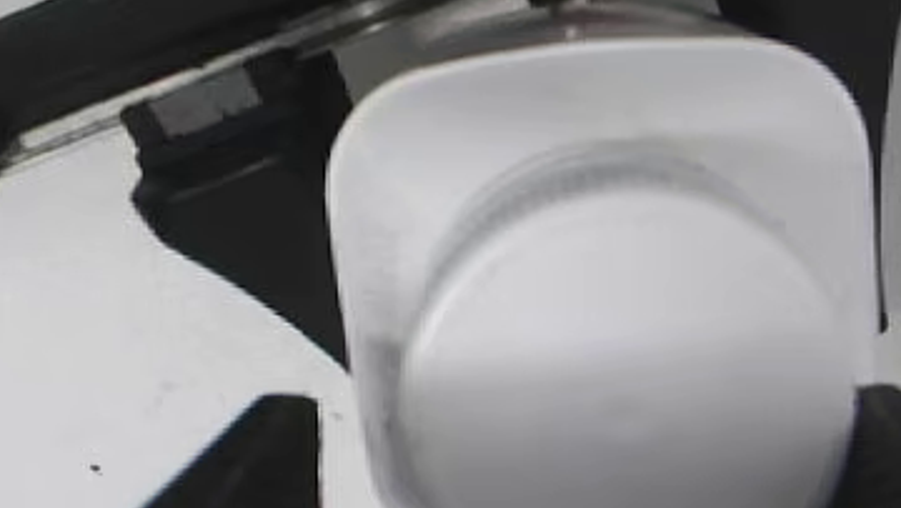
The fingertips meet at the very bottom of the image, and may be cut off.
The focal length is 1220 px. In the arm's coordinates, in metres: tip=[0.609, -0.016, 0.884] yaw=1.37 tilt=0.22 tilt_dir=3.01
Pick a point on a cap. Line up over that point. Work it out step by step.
Cap: pixel (619, 426)
Going straight down, the gripper lands at: (576, 483)
Offset right in the picture ≈ 0.003 m
Offset up in the picture ≈ 0.013 m
Picture right, in the arm's axes = (cos(yaw), sin(yaw)) = (cos(1.37), sin(1.37)) = (0.199, 0.980)
Picture up, in the arm's axes = (-sin(yaw), cos(yaw)) = (-0.980, 0.199)
Move = offset right × picture right + offset up × picture up = 0.003 × (0.199, 0.980) + 0.013 × (-0.980, 0.199) = (-0.012, 0.006) m
New position = tip + move = (0.609, -0.016) + (-0.012, 0.006) = (0.597, -0.010) m
Distance to move = √((-0.012)² + 0.006²) = 0.013 m
Lined up before the move (within 0.02 m)? 0.013 < 0.02, so yes
